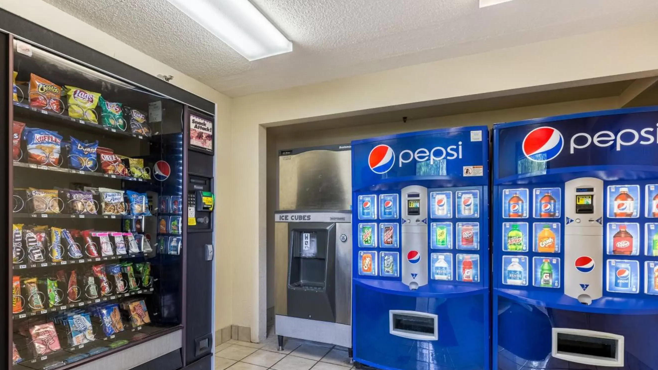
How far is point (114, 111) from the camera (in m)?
1.87
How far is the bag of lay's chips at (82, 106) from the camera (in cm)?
170.4
